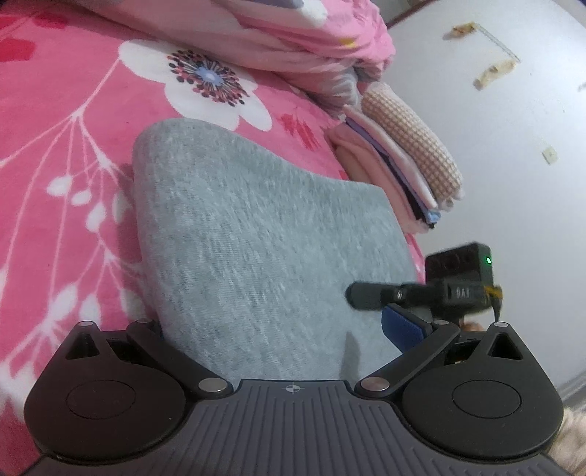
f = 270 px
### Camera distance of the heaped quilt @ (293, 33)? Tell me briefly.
Depth: 35.6 cm.

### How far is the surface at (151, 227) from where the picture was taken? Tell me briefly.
Maybe 10.6 cm.

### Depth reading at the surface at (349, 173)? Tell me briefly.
Looks like 61.0 cm.

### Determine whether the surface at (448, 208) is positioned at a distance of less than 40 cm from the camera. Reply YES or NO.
NO

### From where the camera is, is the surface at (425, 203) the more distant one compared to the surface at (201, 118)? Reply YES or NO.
YES

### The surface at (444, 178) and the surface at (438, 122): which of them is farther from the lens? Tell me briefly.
The surface at (438, 122), by depth.

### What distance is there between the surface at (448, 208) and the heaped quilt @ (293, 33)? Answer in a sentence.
That's roughly 53.8 cm.

